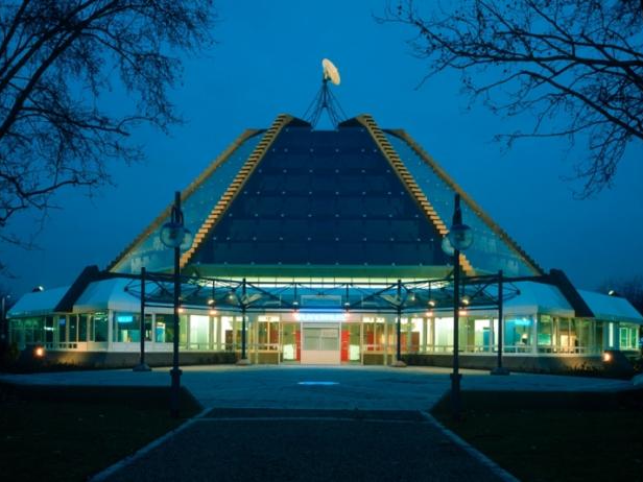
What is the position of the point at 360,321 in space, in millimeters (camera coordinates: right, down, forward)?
(2251, 4650, 57645)

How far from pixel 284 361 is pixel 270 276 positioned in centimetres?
510

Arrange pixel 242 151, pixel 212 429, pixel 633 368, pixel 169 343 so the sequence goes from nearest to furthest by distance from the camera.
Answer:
pixel 212 429
pixel 633 368
pixel 169 343
pixel 242 151

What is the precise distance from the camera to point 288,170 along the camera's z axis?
66262 mm

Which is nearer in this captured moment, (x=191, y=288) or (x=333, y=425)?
(x=333, y=425)

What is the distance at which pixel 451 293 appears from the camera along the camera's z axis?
54.3 m

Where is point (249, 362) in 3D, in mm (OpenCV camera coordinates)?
(-3897, 6627, 54677)

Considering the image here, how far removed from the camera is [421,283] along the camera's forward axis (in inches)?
2097

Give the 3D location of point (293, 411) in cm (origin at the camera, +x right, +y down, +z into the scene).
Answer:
(-58, 355, 2086)

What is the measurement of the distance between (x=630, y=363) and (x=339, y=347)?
16.5 meters

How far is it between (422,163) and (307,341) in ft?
58.3

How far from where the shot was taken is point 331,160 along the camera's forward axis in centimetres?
6762

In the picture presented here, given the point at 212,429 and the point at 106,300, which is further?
the point at 106,300

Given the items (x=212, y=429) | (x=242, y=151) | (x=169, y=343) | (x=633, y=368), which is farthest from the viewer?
(x=242, y=151)

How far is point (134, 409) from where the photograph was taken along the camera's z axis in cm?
2082

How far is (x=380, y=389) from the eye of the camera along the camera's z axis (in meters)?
30.4

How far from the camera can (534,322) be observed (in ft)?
168

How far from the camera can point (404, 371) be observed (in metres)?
46.0

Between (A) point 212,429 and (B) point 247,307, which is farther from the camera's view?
(B) point 247,307

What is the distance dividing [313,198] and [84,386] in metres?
43.0

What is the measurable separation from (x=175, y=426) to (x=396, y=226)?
44924 mm

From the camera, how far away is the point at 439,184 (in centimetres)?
6702

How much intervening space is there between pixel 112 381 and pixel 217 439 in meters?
19.4
